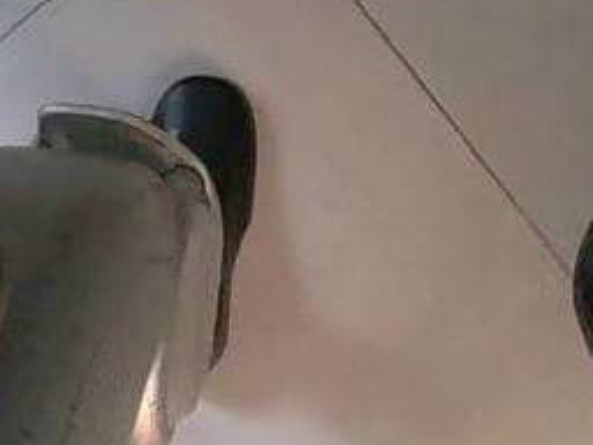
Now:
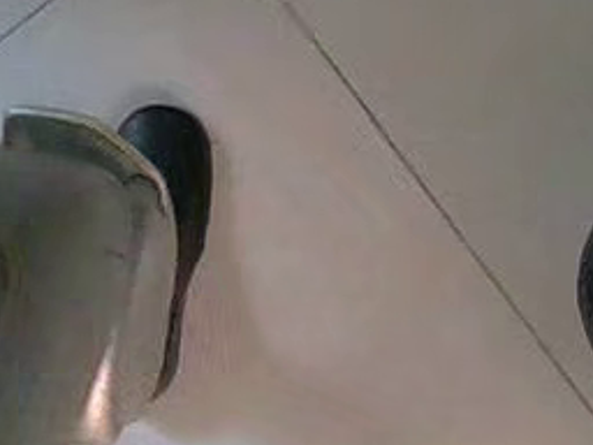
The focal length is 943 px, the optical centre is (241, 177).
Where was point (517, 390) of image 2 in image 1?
[575, 354]
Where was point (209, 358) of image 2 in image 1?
[260, 330]
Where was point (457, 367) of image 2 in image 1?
[513, 332]
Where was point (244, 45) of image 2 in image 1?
[286, 9]
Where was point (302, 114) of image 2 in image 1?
[348, 80]
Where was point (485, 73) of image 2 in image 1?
[539, 29]
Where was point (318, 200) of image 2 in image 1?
[367, 168]
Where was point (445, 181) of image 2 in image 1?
[499, 144]
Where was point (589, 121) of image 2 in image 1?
out of view
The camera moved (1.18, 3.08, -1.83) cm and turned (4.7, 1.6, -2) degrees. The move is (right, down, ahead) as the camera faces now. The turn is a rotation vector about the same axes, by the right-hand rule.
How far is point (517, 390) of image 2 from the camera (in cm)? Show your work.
Match in image 1: (575, 354)
Lens distortion: small
Without the rotation = (575, 354) rotated by (-4.7, -1.6, 2) degrees = (544, 445)
Shift in y = 445 − 390 = 55 px
Pixels from centre = 445 − 177 = 268 px
Depth = (focal length × move down − pixels from centre × move ahead) ÷ shift = (943 × 3.08 − 268 × (-1.83)) ÷ 55 = (2904.44 − (-490.44)) ÷ 55 = 3394.88 ÷ 55 = 61.7 cm
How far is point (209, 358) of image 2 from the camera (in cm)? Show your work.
Match in image 1: (260, 330)
Lens distortion: small
Without the rotation = (260, 330) rotated by (-4.7, -1.6, 2) degrees = (227, 411)
Shift in y = 411 − 358 = 53 px
Pixels from centre = 411 − 177 = 234 px
Depth = (focal length × move down − pixels from centre × move ahead) ÷ shift = (943 × 3.08 − 234 × (-1.83)) ÷ 53 = (2904.44 − (-428.22)) ÷ 53 = 3332.66 ÷ 53 = 62.9 cm
